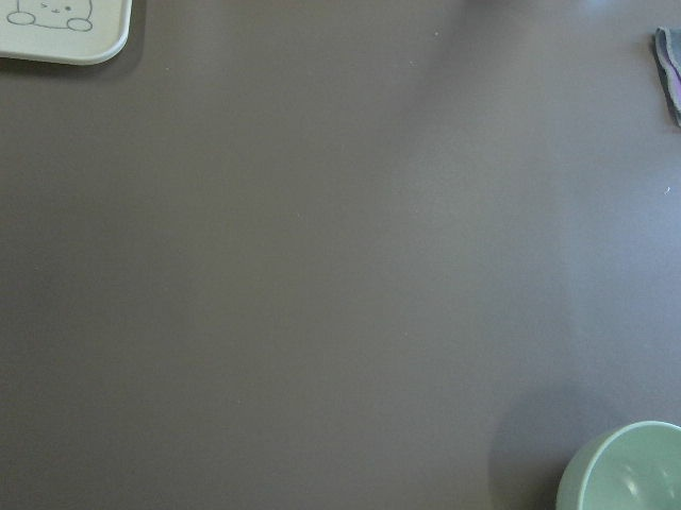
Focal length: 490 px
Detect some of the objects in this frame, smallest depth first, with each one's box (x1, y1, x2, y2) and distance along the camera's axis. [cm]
1. green bowl: [557, 421, 681, 510], 36.0 cm
2. white tray: [0, 0, 132, 65], 38.0 cm
3. gray cloth: [654, 28, 681, 125], 52.8 cm

